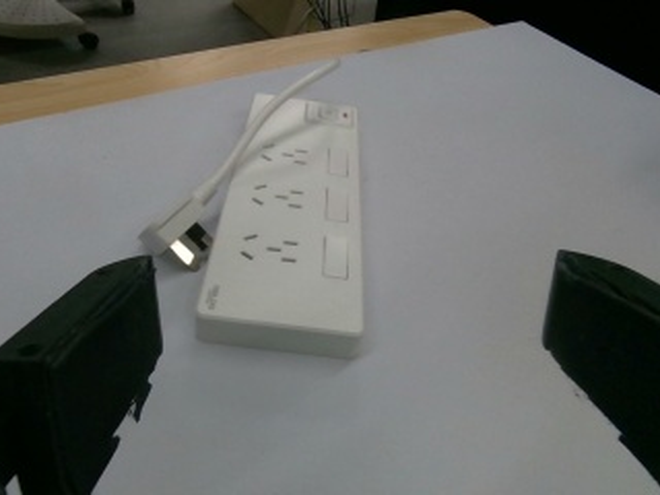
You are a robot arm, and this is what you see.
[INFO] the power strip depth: 23.9 centimeters.
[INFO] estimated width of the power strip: 8.3 centimeters.
